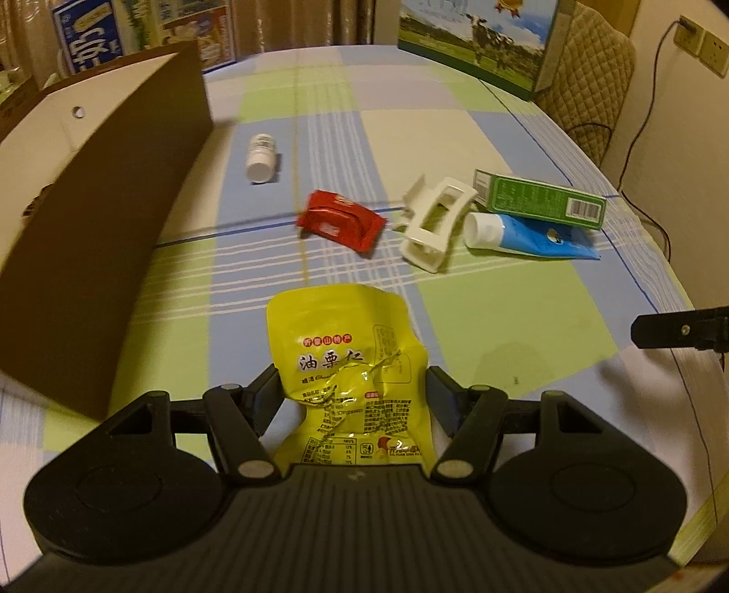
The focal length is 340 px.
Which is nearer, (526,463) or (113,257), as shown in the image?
(526,463)

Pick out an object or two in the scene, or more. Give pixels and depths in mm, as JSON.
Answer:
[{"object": "green box", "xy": [542, 199], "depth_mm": 233}, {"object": "small white bottle", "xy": [259, 158], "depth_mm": 269}, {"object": "yellow snack pouch", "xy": [350, 365], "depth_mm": 124}, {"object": "blue tube", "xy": [529, 231], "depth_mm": 248}, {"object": "red packet", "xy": [341, 221], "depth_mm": 242}, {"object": "brown cardboard box", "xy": [87, 227], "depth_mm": 152}]

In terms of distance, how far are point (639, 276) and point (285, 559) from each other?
1.167 feet

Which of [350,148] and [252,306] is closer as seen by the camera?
[252,306]

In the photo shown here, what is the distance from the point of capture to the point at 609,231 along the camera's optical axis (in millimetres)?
276

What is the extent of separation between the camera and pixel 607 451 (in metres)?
0.054

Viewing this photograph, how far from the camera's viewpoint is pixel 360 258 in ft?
0.801

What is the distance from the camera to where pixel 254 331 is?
208mm

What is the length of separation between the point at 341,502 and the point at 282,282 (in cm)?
18.9

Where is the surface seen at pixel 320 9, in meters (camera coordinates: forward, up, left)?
(1.001, 1.102, 0.145)

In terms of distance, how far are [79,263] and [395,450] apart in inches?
7.55

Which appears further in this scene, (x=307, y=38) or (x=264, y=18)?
(x=307, y=38)

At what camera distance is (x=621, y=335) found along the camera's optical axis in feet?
0.689

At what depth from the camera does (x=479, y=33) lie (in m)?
0.393

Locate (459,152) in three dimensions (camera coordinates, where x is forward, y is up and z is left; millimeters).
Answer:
(325, 144, -108)

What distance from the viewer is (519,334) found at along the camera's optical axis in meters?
0.212

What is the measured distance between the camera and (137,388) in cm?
17.9

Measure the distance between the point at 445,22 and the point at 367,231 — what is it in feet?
1.468
